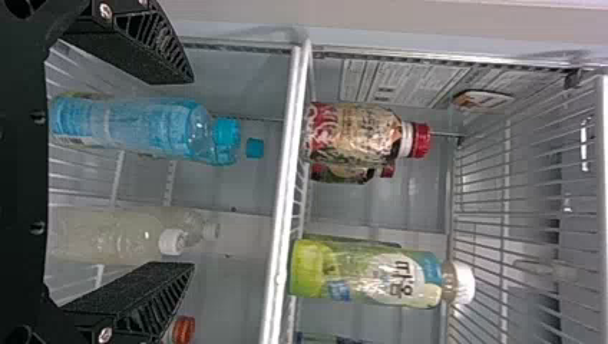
[request] How far into the scene is the spot at 390,139, counting from the camera, in centimeters?
[reply] About 30.3 centimeters
[request] What depth would a depth sensor at the camera report for the spot at 502,49, in centimeters?
[reply] About 29.9 centimeters
[request] what is distance of the spot at 284,158 to the camera
Answer in centimeters.
[reply] About 27.5 centimeters
[request] Depth difference? the spot at 141,244 vs. the spot at 419,32. Answer in centimeters.
[reply] About 5.8 centimeters
[request] What's the length of the vector from the spot at 284,158 to the spot at 390,139, in centimeters?
[reply] About 10.7 centimeters
